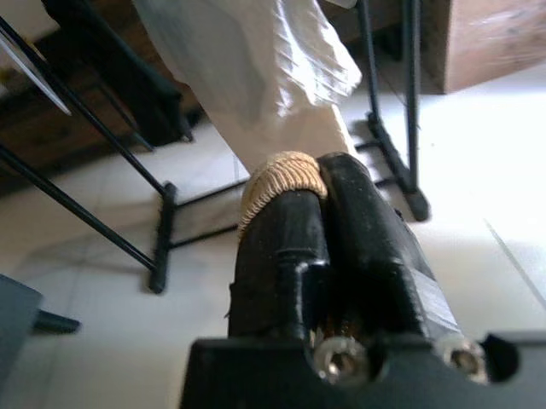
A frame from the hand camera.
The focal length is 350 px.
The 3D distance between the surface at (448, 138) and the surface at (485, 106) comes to 6.2 in.
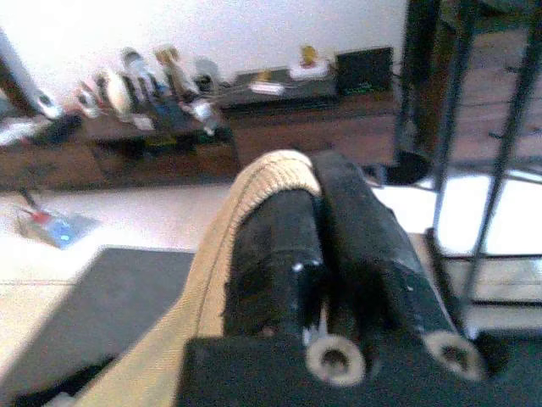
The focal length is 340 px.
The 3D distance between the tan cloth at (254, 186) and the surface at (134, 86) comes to 51.4 in.
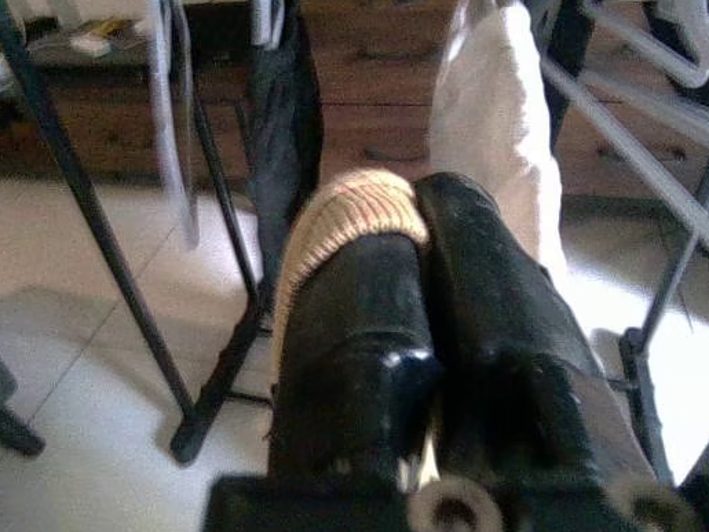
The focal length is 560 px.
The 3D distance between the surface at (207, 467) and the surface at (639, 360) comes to 28.4 in.
